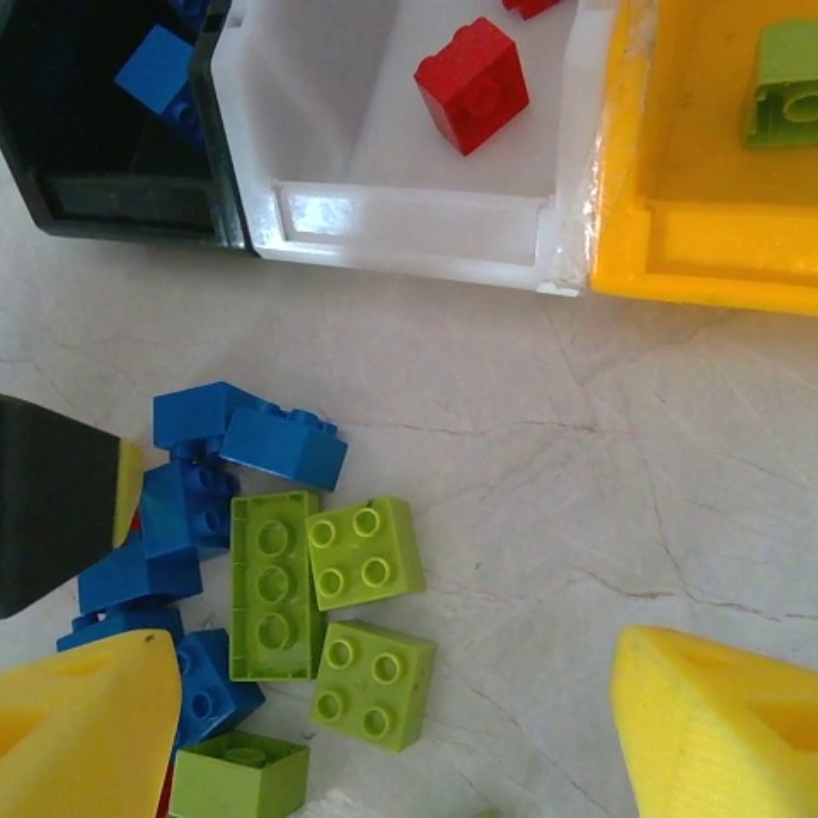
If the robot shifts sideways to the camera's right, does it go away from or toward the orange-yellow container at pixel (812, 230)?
toward

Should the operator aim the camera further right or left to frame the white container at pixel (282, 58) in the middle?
left

